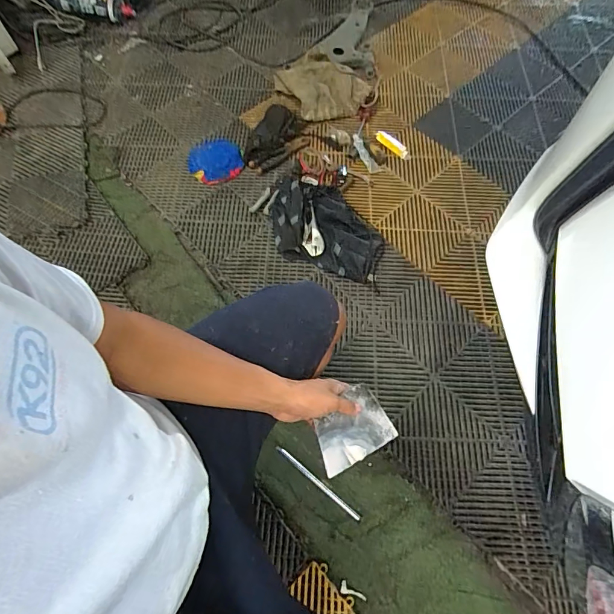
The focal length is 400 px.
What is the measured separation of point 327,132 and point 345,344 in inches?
27.15

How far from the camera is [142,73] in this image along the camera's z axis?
1.339m

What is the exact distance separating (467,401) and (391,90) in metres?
1.034

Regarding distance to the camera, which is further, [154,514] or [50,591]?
[154,514]

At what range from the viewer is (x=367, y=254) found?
104.1cm

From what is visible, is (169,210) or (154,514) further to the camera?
(169,210)

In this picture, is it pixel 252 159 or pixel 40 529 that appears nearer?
pixel 40 529

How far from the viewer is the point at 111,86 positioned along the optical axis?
1.314 meters

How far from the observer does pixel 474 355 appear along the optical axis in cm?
96.3

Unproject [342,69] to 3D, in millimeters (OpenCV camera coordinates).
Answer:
(112, -751, 1268)

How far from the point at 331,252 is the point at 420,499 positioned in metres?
0.602

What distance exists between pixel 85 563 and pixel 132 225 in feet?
3.221

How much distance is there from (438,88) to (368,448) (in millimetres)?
1241

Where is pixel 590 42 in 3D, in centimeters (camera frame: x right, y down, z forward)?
(104.6, -97.5, 147.8)

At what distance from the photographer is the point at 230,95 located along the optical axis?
130.9 centimetres

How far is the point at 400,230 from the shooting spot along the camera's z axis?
1122 millimetres

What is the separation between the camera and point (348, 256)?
3.436ft

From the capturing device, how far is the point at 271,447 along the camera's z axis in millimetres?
869

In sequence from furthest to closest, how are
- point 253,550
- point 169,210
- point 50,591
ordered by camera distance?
point 169,210
point 253,550
point 50,591

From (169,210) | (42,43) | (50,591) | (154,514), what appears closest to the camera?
(50,591)

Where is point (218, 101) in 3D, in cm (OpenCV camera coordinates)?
(-28.8, -66.7, 129.9)

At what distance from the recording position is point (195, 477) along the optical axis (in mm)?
475

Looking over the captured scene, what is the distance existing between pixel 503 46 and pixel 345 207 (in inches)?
37.57
